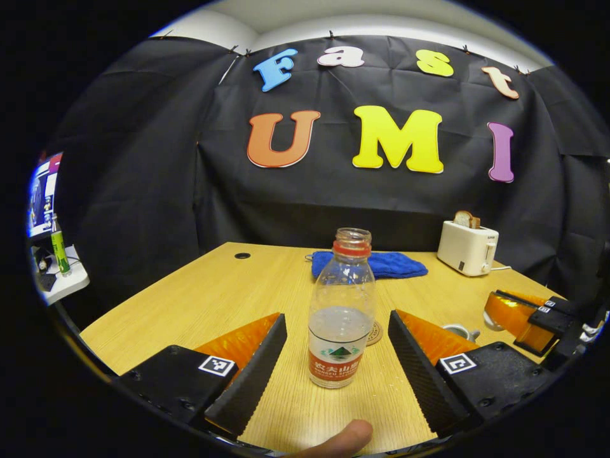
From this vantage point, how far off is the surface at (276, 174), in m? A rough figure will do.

~0.72 metres

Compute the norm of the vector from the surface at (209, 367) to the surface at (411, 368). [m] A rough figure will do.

~0.10 metres

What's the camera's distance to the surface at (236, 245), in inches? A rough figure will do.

~30 inches

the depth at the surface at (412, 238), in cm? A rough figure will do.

~65 centimetres

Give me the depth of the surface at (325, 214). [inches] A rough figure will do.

~27 inches

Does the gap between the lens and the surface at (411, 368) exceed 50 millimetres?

yes

